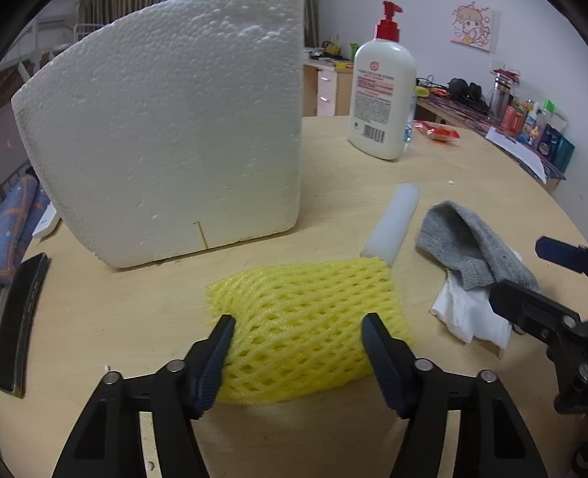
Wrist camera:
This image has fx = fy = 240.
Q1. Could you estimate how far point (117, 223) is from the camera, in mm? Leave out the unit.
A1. 119

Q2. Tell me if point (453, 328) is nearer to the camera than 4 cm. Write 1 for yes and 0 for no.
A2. 0

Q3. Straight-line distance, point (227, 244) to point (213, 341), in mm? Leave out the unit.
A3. 84

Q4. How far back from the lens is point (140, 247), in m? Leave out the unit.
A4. 0.14

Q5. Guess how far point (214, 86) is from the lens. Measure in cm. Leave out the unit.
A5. 9

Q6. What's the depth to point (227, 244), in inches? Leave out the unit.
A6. 6

